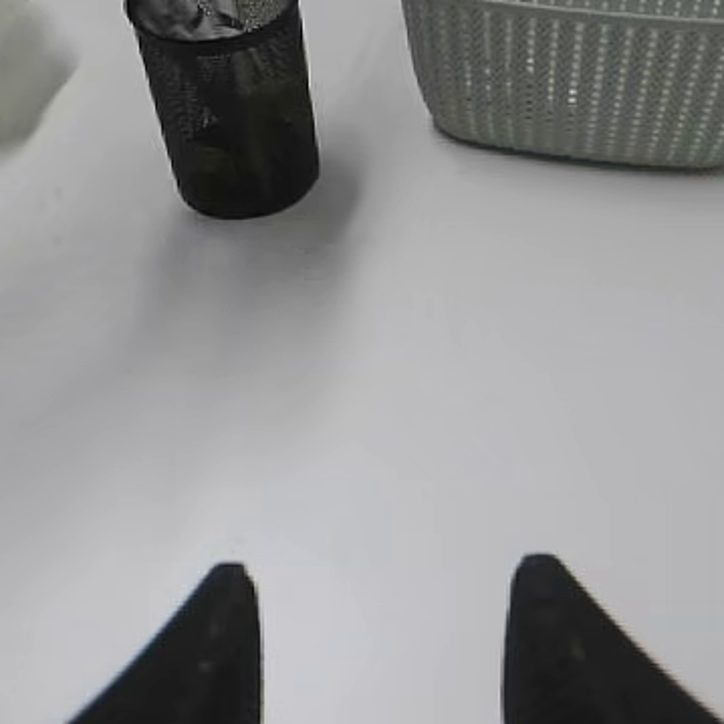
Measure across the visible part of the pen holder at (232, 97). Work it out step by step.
Physical span: about 7.2 cm
Edges: (157, 110), (309, 93)
Span in pixels = sqrt((309 - 157)^2 + (110 - 93)^2) = 153 px
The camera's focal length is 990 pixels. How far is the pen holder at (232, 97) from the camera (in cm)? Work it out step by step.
Depth = focal length * physical span / span in pixels = 990 * 7.2 / 153 = 46.6 cm
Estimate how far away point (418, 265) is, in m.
0.470
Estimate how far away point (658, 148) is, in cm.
49.0
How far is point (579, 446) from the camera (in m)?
0.399
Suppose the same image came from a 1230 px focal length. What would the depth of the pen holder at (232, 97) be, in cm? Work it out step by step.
Depth = focal length * physical span / span in pixels = 1230 * 7.2 / 153 = 57.9 cm
